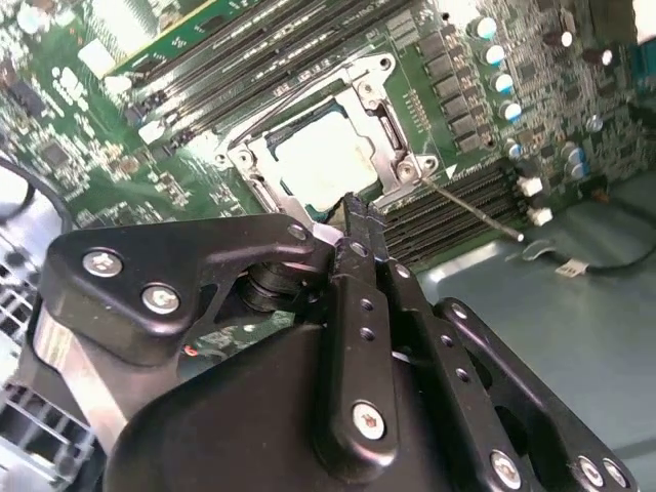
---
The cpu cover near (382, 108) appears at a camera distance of 7.8 in.
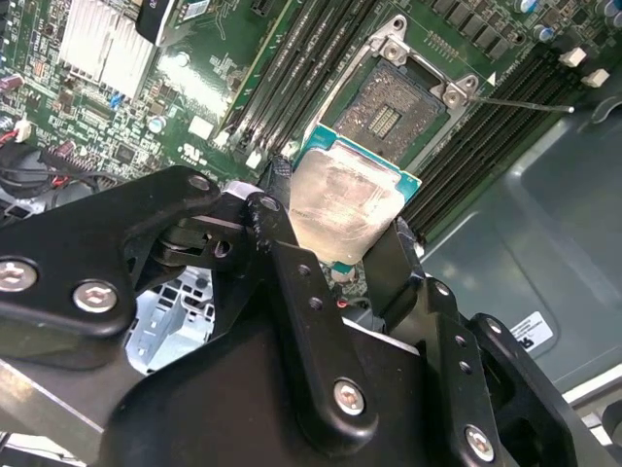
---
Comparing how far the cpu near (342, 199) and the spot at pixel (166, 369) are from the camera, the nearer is the spot at pixel (166, 369).
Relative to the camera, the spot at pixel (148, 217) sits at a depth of 3.3 in.
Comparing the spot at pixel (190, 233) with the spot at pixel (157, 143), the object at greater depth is the spot at pixel (157, 143).
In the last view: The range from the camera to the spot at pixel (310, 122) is 9.6 in.
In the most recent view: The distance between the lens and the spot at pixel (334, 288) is 12.6 in.
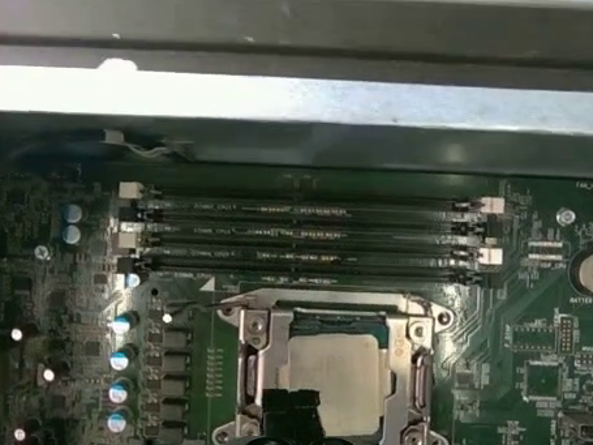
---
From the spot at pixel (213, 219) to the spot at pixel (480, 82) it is 6.2 in.
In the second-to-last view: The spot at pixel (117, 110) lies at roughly 9.5 in from the camera.
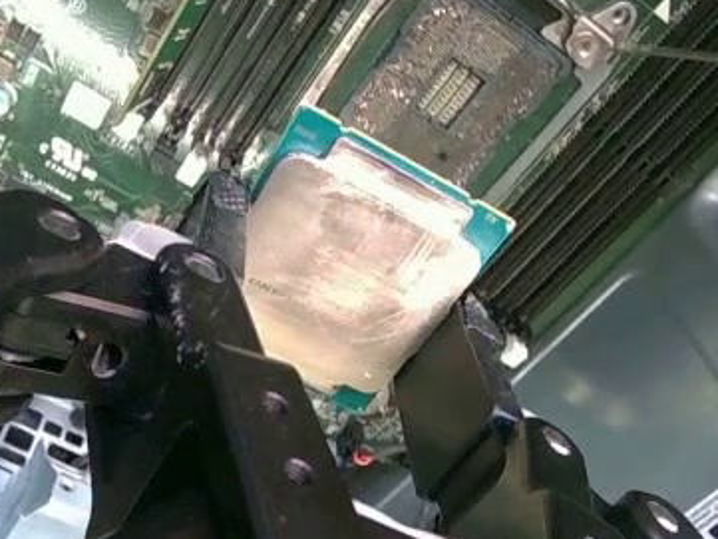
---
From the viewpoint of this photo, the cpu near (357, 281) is 5.7 in away.
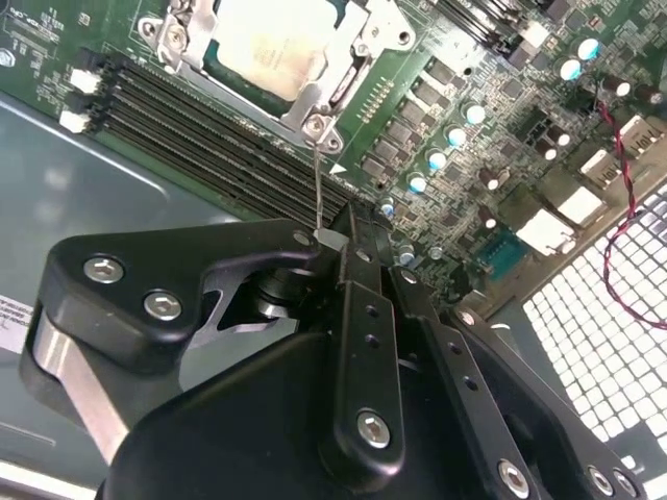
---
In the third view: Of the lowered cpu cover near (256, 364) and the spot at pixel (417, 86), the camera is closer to the spot at pixel (417, 86).
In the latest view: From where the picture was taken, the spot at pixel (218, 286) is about 3.5 in away.
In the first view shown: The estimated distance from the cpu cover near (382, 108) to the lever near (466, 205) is 2.9 in.
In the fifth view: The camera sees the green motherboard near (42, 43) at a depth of 7.1 in.
